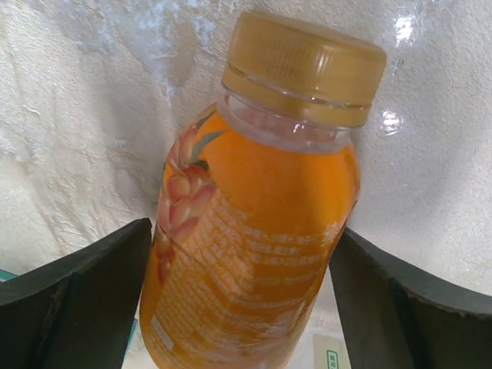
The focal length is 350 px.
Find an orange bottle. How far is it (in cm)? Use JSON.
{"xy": [261, 187], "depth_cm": 8.9}
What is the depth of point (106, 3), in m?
0.106
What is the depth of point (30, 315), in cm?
6.8
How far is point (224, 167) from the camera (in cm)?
9.1
